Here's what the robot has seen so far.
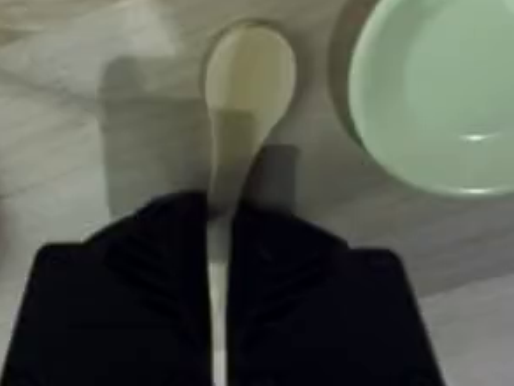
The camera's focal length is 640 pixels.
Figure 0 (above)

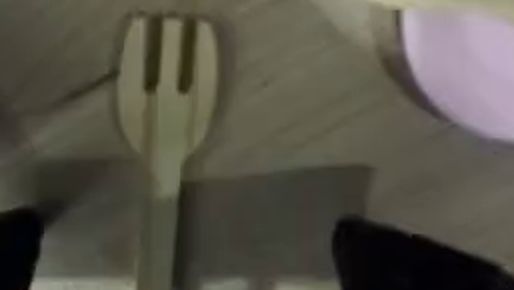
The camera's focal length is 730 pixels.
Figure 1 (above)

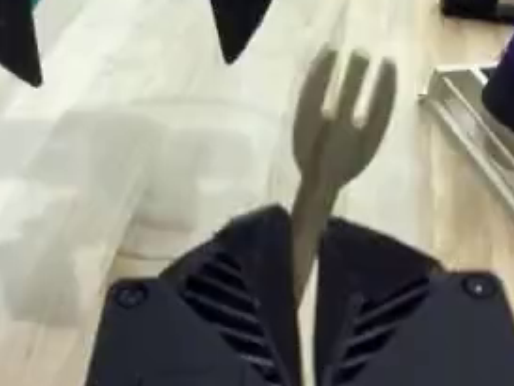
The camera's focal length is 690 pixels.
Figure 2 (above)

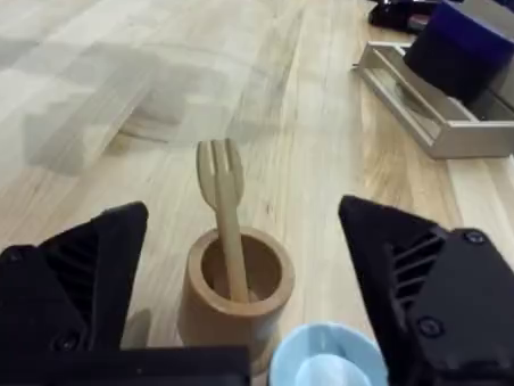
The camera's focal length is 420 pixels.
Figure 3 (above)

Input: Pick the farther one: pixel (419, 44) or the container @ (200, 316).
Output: pixel (419, 44)
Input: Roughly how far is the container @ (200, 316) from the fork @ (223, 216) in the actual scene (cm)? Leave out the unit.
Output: 5.2
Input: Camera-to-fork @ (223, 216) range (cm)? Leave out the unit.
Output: 22.2
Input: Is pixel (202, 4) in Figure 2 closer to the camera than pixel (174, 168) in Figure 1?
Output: No.
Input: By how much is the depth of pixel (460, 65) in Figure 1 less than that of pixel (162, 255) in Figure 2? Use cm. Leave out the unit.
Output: 29.9
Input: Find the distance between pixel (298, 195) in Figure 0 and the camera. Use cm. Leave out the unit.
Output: 20.6
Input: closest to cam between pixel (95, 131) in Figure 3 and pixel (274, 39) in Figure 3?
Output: pixel (95, 131) in Figure 3
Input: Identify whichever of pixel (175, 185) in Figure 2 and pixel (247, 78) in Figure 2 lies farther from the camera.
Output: pixel (247, 78) in Figure 2
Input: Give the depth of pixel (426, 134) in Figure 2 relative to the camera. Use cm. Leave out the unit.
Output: 62.0
